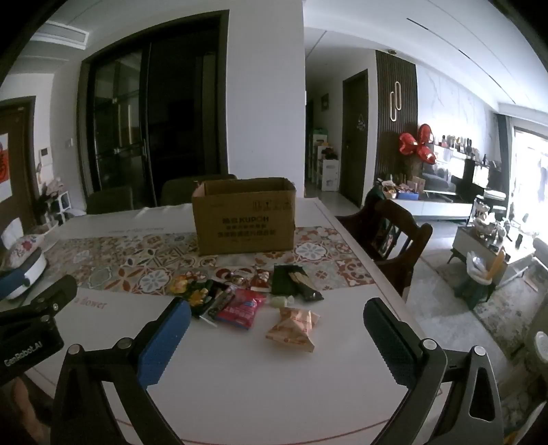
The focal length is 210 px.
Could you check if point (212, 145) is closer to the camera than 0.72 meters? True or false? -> False.
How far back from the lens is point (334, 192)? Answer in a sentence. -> The camera is 3.70 meters from point (334, 192).
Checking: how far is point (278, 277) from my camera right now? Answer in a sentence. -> It's 0.41 meters away.
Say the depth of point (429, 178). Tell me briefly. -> Looks like 2.39 meters.
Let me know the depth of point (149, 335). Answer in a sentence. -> Point (149, 335) sits about 0.07 meters away.
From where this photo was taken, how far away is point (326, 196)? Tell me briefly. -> Close to 3.48 meters.
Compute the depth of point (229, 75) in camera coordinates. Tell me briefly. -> Looks like 1.21 meters.
